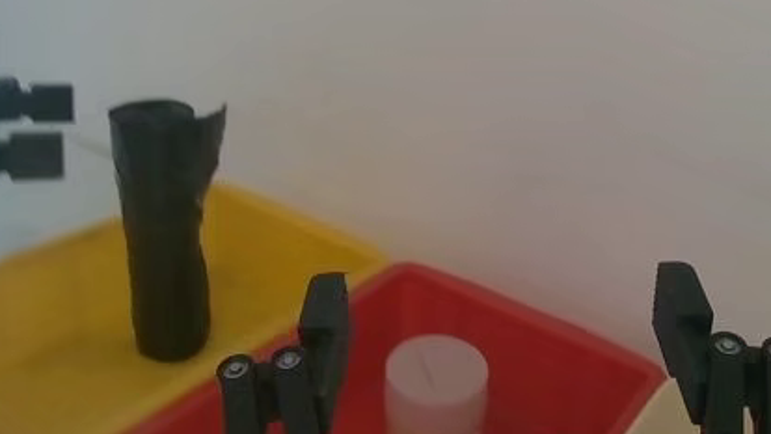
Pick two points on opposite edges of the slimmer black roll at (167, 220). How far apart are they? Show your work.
True span ≈ 16.2 cm
Edges: (167, 101), (167, 360)
Span in pixels = 360 - 101 = 259 px
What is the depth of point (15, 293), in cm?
43.7
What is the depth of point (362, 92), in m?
0.537
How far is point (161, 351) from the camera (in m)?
0.453
